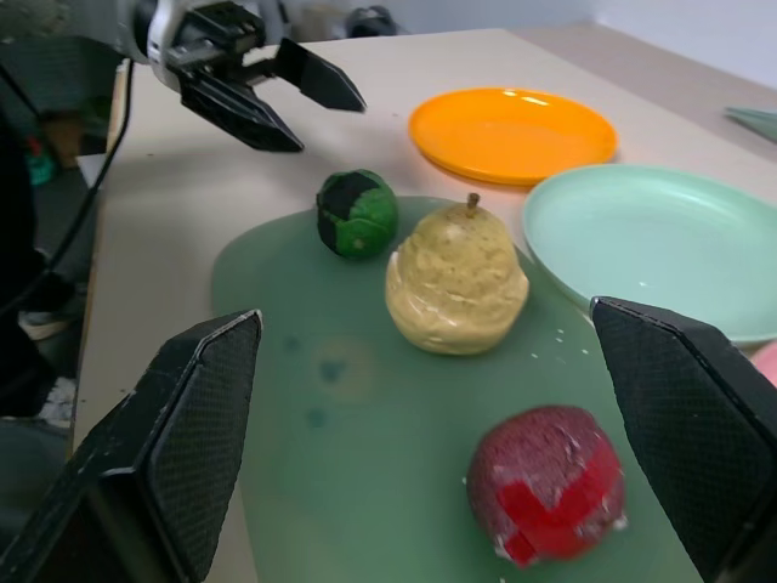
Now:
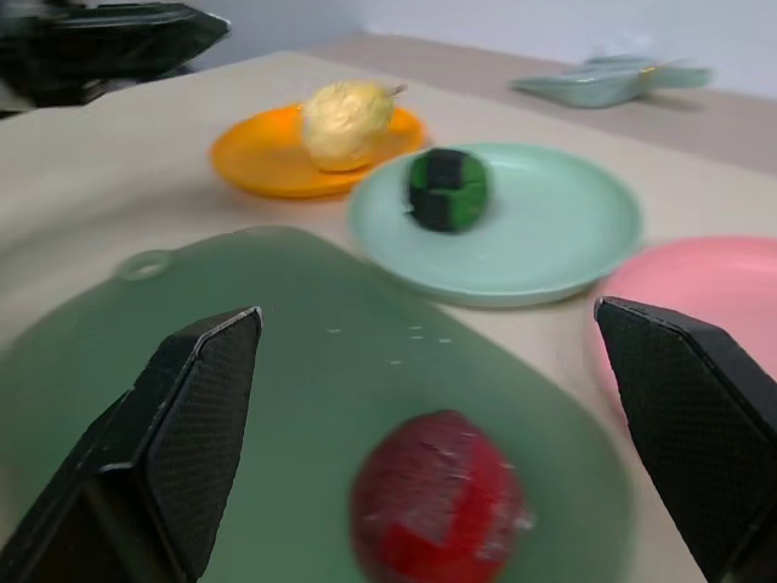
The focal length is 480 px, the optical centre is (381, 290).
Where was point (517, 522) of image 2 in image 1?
[614, 519]
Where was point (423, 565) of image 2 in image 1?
[531, 518]
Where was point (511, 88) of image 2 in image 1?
[726, 115]
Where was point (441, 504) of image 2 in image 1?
[560, 479]
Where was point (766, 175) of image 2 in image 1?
out of view
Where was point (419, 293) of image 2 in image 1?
[572, 301]
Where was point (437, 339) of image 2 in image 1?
[579, 348]
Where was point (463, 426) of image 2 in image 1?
[594, 427]
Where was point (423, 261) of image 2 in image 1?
[583, 273]
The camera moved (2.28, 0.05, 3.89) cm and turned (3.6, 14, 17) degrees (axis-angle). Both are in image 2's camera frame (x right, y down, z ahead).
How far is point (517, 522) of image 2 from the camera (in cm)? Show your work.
Match in image 1: (614, 519)
Lens distortion: small
With the camera's turn undone = (614, 519) rotated by (-3.6, -14, -17) degrees = (543, 475)
Shift in y = 475 - 522 = -47 px
Pixels from centre = 475 - 290 = 185 px
Depth = (focal length * move down - pixels from centre * move ahead) / shift = (480 * 0.05 - 185 * 3.89) / (-47) = (24 - 719.65) / (-47) = -695.65 / (-47) = 14.8 cm
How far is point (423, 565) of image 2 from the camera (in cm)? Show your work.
Match in image 1: (531, 518)
Lens distortion: small
With the camera's turn undone = (531, 518) rotated by (-3.6, -14, -17) degrees = (475, 505)
Shift in y = 505 - 565 = -60 px
Pixels from centre = 505 - 290 = 215 px
Depth = (focal length * move down - pixels from centre * move ahead) / shift = (480 * 0.05 - 215 * 3.89) / (-60) = (24 - 836.35) / (-60) = -812.35 / (-60) = 13.5 cm
